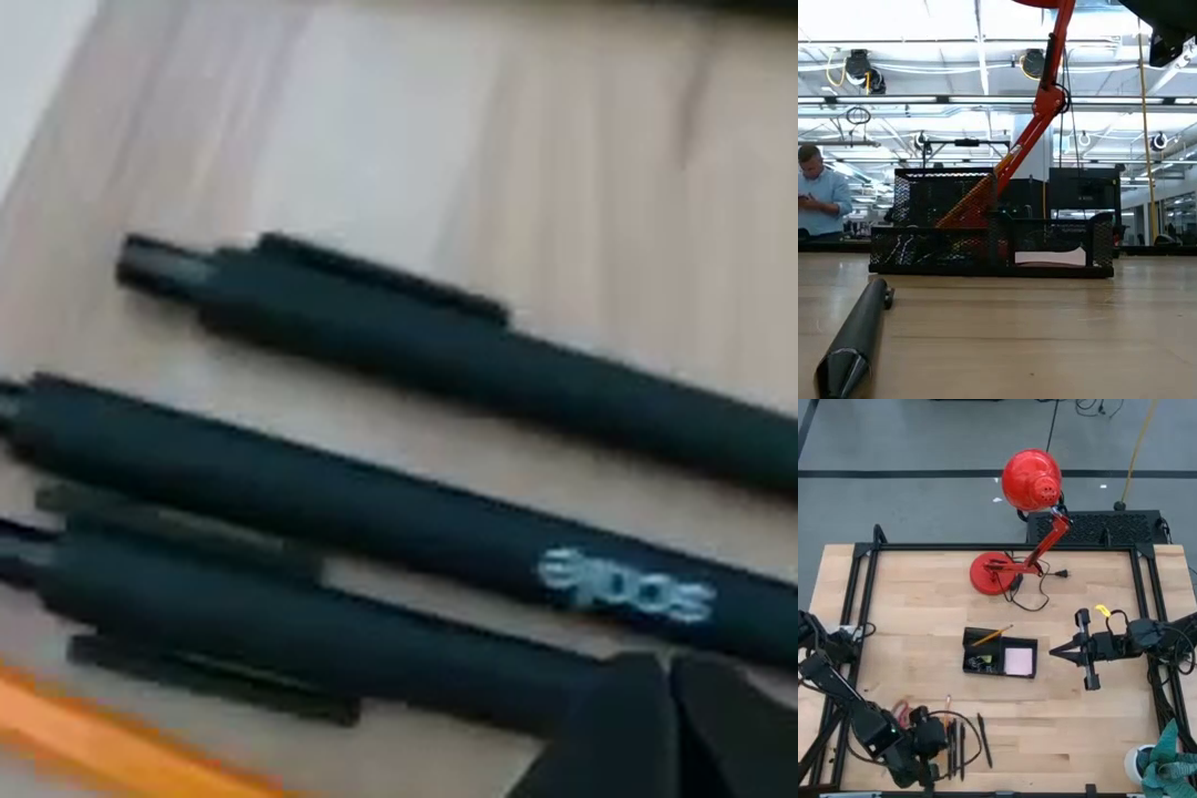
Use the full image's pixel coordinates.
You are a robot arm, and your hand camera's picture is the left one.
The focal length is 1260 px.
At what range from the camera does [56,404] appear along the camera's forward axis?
0.431ft

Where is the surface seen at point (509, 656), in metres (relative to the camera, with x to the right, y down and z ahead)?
(0.012, 0.026, 0.127)

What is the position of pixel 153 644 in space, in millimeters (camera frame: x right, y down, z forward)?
(-24, 25, 127)

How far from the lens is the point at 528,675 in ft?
0.415

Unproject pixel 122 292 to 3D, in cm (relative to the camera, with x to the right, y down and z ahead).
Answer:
(-3.0, -1.1, 14.3)

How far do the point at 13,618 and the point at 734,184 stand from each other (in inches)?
3.85

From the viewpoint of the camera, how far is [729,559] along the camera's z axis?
14.0 cm

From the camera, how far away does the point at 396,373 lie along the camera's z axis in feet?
0.455

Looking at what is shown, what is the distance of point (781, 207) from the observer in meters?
0.155

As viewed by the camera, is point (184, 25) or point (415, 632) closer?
point (415, 632)

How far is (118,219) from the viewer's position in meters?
0.145

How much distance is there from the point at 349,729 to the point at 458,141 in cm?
7.0

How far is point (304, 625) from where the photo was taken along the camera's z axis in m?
0.126

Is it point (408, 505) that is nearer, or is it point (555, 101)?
point (408, 505)

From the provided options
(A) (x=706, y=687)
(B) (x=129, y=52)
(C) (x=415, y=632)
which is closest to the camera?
(A) (x=706, y=687)

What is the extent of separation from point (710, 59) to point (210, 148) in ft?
0.210

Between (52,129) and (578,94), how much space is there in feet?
0.204

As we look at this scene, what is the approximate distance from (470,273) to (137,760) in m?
0.065

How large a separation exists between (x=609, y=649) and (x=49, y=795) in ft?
0.193

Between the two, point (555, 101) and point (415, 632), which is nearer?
point (415, 632)

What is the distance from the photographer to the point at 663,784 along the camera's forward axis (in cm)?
7.5

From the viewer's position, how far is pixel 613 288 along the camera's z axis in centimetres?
14.9

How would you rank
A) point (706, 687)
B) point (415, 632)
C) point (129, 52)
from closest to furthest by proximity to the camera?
point (706, 687)
point (415, 632)
point (129, 52)
